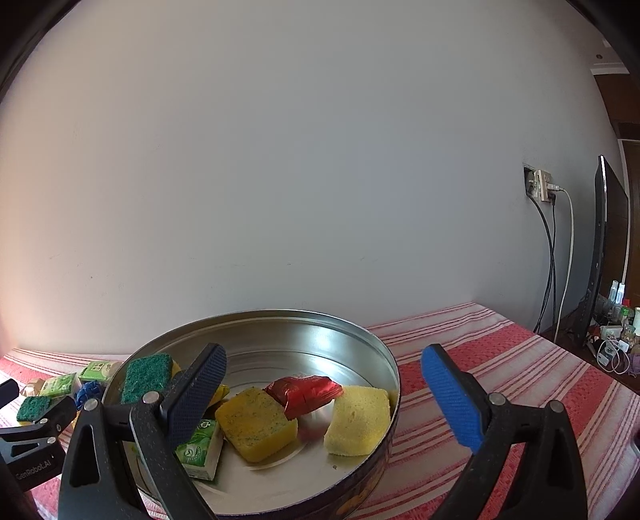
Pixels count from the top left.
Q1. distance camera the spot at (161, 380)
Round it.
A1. 6 inches

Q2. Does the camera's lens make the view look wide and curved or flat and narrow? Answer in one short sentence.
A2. The view looks wide and curved, like a fisheye shot.

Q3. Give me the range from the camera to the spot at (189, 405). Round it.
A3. 3 inches

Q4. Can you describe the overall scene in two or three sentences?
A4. A round metal pan holding sponges, a crinkled red packet and a small green-and-white box sits on a table with a red and white striped cloth. Black gripper fingers reach in from the lower edge, and more sponges and small boxes lie to the left of the pan. Behind the table is a plain pale wall, with a power outlet, cables and a dark screen off to the right.

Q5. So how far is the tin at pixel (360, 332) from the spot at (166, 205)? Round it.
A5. 12 inches

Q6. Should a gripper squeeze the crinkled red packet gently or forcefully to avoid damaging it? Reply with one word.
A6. Gently

